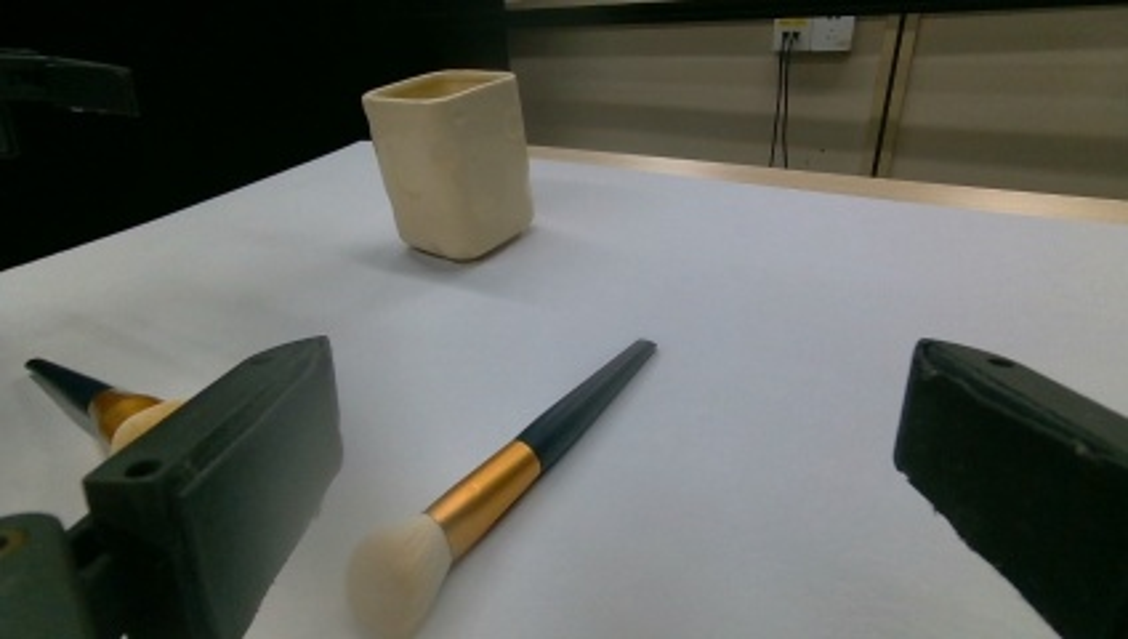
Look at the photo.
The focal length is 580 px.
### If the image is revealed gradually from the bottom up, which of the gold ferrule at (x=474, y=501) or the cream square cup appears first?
The gold ferrule

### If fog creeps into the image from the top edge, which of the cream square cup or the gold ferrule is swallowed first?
The cream square cup

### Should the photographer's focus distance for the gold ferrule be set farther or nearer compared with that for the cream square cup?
Nearer

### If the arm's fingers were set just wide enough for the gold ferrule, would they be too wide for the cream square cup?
No

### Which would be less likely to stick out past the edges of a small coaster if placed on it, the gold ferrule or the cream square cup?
The gold ferrule

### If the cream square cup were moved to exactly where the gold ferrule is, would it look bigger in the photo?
Yes

